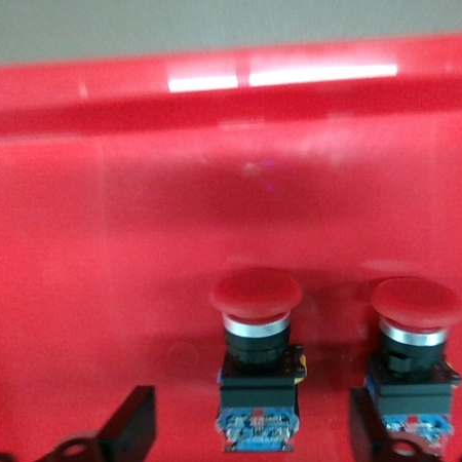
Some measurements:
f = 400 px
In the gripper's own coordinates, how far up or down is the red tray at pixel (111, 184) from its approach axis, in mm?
In the gripper frame, the vertical correction needed to align with the red tray at pixel (111, 184) is 90 mm up.
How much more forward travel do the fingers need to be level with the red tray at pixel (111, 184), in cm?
Approximately 2.0 cm.
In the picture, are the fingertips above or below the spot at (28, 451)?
In the picture, the fingertips are above the spot at (28, 451).
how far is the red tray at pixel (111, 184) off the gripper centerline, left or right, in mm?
Something like 64 mm to the left.
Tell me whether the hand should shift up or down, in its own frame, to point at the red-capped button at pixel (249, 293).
In the gripper's own frame, pointing straight at the red-capped button at pixel (249, 293) requires the gripper to move up.
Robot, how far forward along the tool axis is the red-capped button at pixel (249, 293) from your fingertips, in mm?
The red-capped button at pixel (249, 293) is 13 mm ahead.
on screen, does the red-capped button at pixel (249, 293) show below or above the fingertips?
In the picture, the red-capped button at pixel (249, 293) is above the fingertips.
